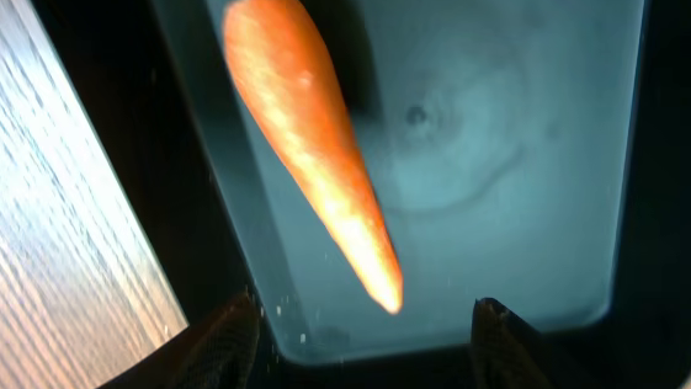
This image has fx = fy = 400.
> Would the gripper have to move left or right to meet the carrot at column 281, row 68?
Left.
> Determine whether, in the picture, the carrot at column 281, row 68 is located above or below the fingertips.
Above.
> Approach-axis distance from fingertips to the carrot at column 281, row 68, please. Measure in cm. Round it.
5 cm.
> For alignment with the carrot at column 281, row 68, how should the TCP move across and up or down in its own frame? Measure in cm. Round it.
Left by 2 cm; up by 5 cm.
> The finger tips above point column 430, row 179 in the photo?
No.
